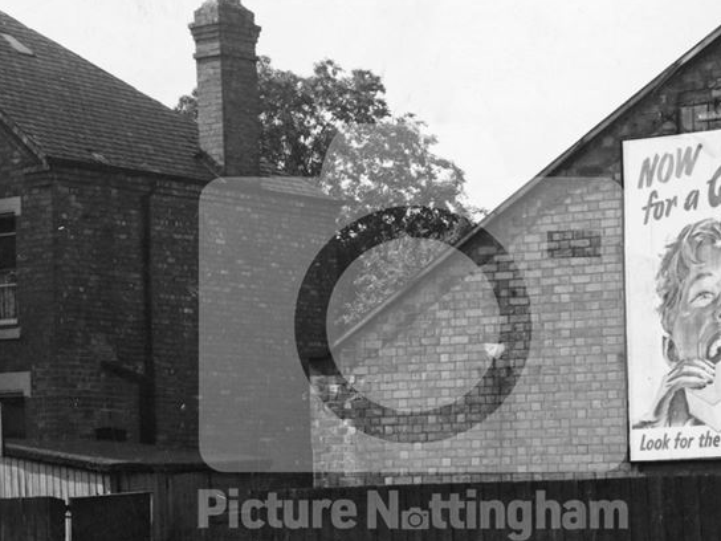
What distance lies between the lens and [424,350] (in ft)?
66.1

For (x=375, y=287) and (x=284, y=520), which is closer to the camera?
(x=284, y=520)

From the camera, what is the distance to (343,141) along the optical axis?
45.9 metres

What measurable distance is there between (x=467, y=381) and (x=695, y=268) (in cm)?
288

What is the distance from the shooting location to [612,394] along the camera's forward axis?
19312 millimetres

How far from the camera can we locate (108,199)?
31035 millimetres

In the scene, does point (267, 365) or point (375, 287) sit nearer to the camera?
point (267, 365)

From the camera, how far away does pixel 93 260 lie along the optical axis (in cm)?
3055

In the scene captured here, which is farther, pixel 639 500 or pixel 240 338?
pixel 240 338

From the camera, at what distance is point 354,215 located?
3837cm

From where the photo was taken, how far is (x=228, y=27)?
34242 millimetres

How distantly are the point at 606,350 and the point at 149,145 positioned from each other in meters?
15.8

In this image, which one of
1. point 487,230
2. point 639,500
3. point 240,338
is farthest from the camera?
point 240,338

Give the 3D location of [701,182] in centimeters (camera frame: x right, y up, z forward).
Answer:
(366, 95, 1894)

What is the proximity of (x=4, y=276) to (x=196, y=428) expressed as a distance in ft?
14.4

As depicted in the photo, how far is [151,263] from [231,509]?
34.7 feet

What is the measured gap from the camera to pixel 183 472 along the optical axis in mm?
22845

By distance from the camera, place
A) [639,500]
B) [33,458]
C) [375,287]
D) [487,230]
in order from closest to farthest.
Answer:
[639,500], [487,230], [33,458], [375,287]

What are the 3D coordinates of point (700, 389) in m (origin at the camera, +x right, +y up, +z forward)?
(3.63, -1.26, 18.80)

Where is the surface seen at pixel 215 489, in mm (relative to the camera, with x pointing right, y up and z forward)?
(-1858, -2808, 22685)

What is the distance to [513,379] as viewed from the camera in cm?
1971

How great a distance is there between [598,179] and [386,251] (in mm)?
21154

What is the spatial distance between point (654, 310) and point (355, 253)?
67.1 feet
